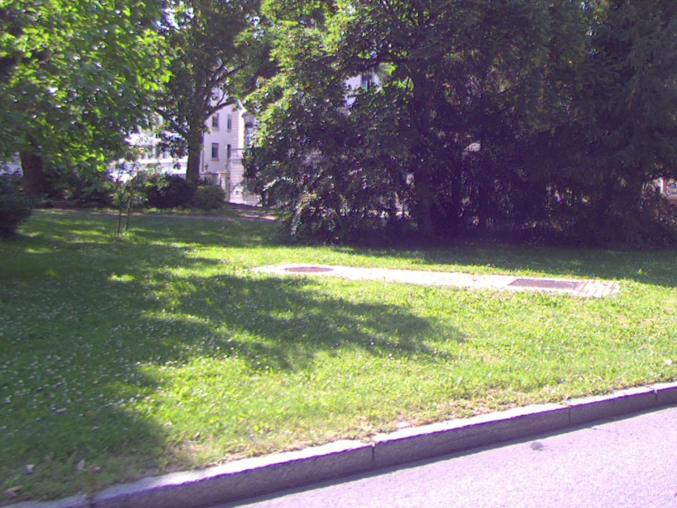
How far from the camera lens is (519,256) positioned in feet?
46.1

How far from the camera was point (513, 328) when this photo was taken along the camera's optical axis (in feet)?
22.0

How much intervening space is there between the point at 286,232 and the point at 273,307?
413 inches

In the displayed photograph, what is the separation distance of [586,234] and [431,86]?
6054 millimetres

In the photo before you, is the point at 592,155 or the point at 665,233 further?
the point at 665,233

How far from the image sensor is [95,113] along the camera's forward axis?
9796 mm

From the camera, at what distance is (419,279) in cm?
964

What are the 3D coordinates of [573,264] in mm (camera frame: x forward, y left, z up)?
(12773, -4580, -215)

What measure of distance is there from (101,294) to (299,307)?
244cm

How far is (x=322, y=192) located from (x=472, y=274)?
8.09 m

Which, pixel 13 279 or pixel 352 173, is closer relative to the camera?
pixel 13 279

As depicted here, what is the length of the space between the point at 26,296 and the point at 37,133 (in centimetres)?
316

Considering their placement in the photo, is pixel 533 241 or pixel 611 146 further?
pixel 533 241

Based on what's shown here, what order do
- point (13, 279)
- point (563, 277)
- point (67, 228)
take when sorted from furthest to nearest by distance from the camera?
point (67, 228), point (563, 277), point (13, 279)

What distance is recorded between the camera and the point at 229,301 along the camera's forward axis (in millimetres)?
7613

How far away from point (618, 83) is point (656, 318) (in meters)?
11.6

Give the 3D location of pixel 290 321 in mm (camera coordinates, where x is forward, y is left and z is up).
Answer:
(6687, 454, -625)

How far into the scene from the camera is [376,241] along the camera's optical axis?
16980mm

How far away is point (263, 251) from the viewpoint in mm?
13783

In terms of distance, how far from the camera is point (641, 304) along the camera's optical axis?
815 cm

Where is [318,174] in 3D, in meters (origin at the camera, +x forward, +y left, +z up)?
(16.01, 0.45, 1.84)

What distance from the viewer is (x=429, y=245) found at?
53.2 ft

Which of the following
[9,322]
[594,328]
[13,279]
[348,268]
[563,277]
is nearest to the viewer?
[9,322]
